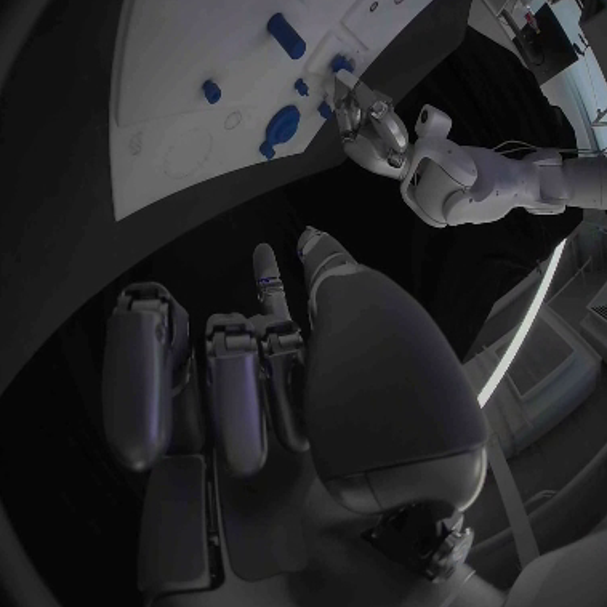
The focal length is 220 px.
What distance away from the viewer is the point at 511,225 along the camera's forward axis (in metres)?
0.835

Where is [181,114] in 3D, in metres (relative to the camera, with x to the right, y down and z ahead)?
(-0.108, -0.127, 0.141)

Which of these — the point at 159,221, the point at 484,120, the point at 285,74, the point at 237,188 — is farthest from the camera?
the point at 484,120

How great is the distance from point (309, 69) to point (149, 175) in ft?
0.702

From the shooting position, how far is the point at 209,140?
0.693 feet

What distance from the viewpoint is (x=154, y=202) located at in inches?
9.05

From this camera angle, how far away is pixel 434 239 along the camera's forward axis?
0.878 m

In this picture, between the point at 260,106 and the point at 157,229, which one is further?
the point at 157,229

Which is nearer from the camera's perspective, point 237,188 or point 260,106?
point 260,106

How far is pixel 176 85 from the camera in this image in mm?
116

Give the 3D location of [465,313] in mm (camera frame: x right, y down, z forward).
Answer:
(898, 51, 992)

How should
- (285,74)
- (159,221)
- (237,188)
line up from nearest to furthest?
(285,74), (159,221), (237,188)

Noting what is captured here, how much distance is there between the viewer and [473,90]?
0.710 metres

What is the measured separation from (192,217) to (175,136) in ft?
0.598

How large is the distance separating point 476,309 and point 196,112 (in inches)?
54.95

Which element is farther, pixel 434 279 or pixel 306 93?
pixel 434 279

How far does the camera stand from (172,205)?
0.266 meters

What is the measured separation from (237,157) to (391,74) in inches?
15.23

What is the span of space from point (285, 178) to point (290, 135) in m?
0.226

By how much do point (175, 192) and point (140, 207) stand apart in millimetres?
58

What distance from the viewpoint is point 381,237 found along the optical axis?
2.871 ft

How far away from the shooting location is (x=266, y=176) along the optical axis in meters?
0.439

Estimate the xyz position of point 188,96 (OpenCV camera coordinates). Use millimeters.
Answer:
(-98, -133, 132)
